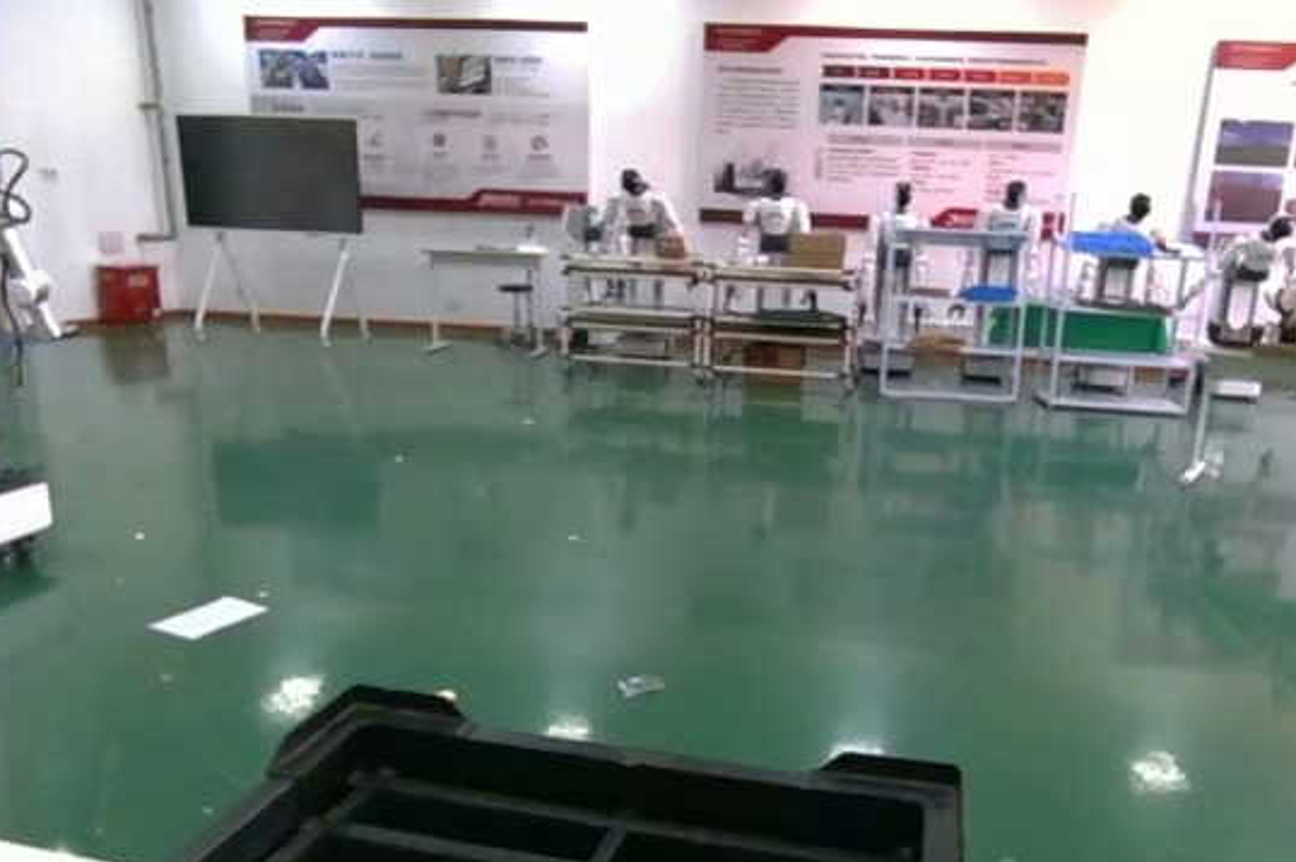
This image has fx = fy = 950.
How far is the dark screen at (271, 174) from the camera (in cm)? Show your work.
True size ≈ 150.7 cm
Endpoints: (182, 172), (361, 177)
Apparent size = √((361 - 182)² + (177 - 172)²) = 179 px
Distance = focal length · true size / apparent size = 950 · 150.7 / 179 = 799.8 cm
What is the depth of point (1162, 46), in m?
6.719
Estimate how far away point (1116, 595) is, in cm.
330.8
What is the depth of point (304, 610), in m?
2.796
